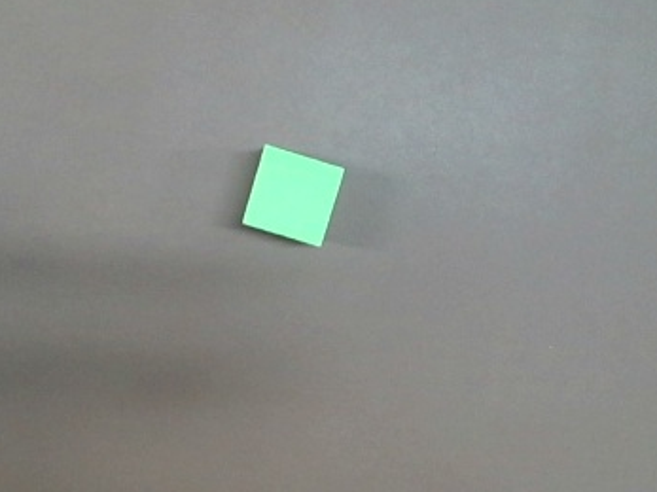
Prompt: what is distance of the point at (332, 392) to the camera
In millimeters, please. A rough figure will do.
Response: 611 mm

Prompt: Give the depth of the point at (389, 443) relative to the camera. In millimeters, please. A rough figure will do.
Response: 618 mm

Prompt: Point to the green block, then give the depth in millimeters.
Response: (294, 193), 536 mm

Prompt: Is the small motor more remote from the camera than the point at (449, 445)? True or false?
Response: no small motor in this image

